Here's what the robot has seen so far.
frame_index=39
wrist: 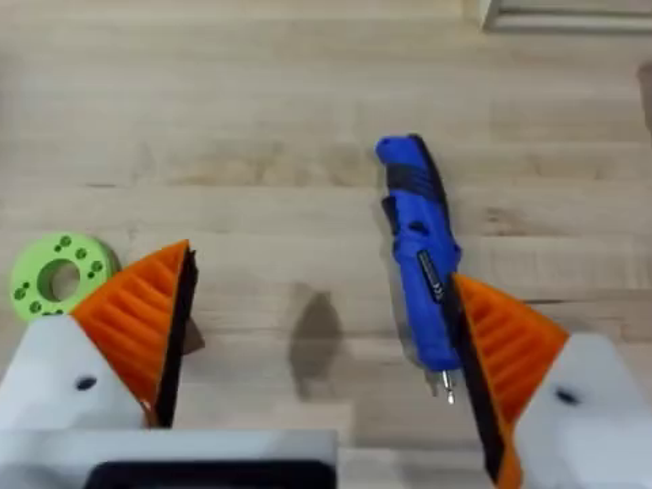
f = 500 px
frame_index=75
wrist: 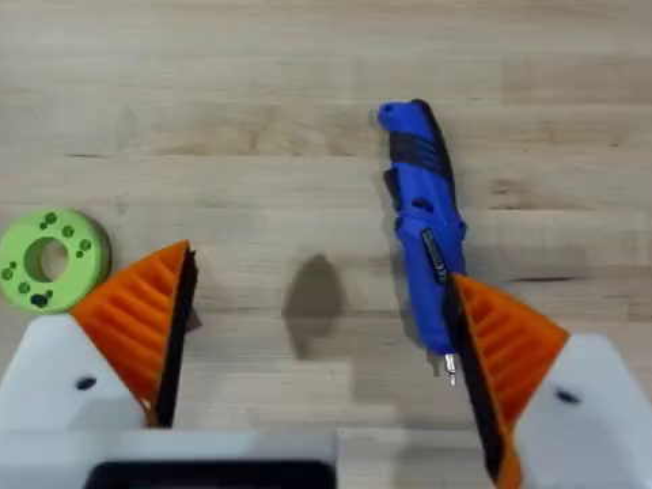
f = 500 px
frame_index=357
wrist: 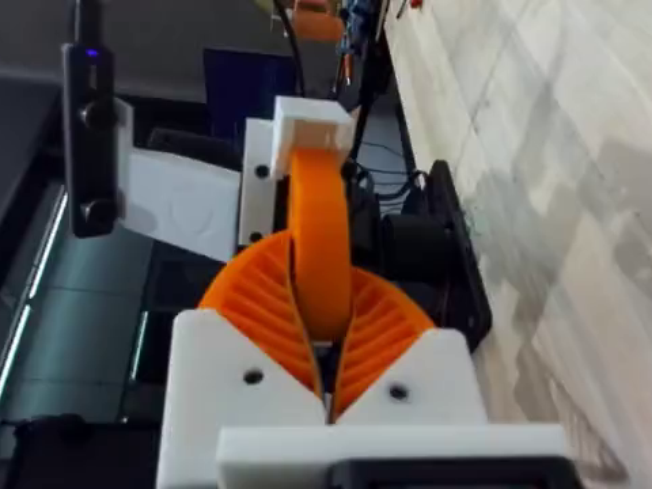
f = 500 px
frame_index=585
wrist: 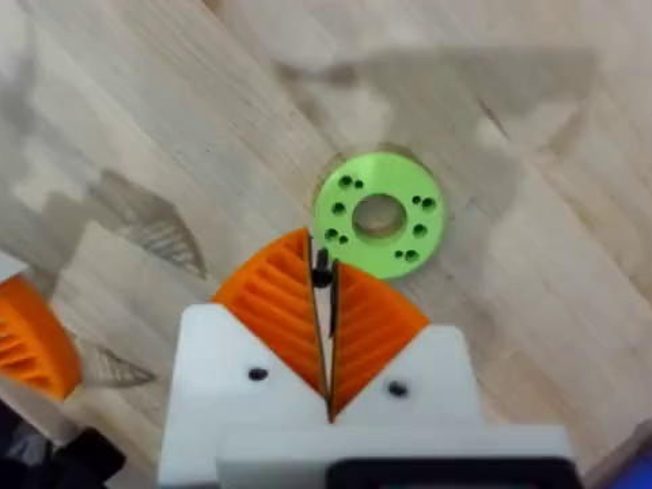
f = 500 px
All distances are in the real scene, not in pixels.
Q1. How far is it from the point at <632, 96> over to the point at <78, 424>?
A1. 20 inches.

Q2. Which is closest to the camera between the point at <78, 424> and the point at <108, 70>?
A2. The point at <108, 70>.

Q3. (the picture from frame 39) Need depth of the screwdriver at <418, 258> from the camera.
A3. 16 inches.

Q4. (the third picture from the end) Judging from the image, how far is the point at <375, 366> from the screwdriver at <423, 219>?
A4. 5 inches.

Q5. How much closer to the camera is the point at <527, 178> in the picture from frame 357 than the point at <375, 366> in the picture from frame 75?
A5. 2 inches.

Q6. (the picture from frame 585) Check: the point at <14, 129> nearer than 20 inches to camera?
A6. Yes.

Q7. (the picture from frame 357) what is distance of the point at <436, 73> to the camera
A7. 22 inches.

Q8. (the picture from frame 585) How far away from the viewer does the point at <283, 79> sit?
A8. 13 inches.

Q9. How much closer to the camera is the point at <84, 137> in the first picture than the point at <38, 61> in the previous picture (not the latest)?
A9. 88 inches.

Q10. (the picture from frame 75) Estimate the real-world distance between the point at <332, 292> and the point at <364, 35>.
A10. 9 inches.

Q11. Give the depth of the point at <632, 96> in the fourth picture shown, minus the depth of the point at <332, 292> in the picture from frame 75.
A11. -4 inches.

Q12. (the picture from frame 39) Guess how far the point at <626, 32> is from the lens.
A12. 19 inches.

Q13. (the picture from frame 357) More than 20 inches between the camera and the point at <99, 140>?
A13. No.

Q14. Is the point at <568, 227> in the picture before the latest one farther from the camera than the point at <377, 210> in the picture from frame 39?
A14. No.

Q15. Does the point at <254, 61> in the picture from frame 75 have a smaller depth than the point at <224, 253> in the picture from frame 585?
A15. No.

